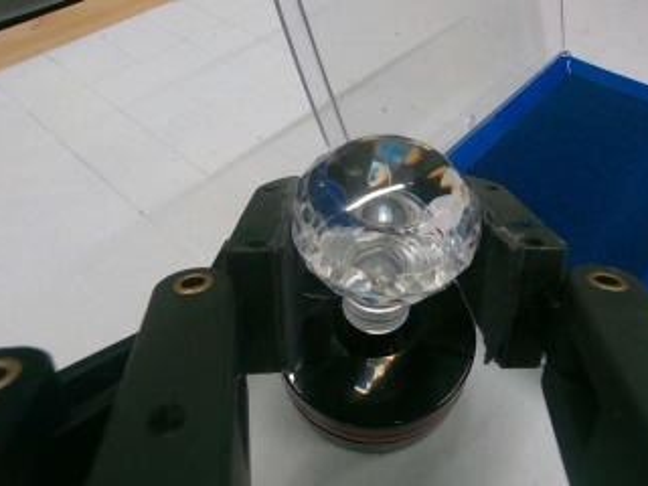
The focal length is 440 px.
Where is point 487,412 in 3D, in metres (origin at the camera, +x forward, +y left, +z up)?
(0.119, -0.045, -0.047)

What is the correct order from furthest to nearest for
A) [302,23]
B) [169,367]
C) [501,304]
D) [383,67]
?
[383,67] > [302,23] > [501,304] > [169,367]

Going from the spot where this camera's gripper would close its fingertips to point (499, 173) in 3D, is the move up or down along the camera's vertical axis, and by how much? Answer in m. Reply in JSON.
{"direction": "up", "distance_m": 0.021}

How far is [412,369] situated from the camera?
96 millimetres

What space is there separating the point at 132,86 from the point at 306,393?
7.99 inches

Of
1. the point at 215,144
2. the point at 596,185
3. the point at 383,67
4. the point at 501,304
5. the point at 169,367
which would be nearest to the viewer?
the point at 169,367

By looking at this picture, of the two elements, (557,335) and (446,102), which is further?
(446,102)

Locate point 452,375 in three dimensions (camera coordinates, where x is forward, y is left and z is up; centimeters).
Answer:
(9.5, -2.9, -2.9)

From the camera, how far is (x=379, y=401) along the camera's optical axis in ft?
0.305

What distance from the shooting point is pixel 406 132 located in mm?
195

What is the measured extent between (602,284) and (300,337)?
61mm

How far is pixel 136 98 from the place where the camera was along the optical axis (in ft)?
0.744

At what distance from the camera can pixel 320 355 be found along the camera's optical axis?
0.099 metres

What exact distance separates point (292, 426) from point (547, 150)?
132mm

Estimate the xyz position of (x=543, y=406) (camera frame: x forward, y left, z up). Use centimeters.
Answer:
(11.8, -6.1, -4.6)

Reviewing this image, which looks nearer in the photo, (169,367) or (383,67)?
(169,367)

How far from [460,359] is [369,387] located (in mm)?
22

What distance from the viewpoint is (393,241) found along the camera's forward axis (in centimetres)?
7.3

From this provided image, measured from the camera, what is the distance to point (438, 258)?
0.074m

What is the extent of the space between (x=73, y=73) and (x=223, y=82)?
84mm

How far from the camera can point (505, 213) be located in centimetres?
9.0

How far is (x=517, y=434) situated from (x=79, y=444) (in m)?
0.102

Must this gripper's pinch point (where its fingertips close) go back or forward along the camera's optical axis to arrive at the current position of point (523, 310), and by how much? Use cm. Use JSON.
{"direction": "back", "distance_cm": 2.7}

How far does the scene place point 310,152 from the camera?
0.191 metres

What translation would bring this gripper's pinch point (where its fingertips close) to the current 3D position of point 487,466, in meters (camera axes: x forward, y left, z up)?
(0.003, -0.030, -0.062)

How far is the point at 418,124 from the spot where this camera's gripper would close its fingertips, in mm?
108

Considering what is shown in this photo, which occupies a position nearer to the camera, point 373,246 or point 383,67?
point 373,246
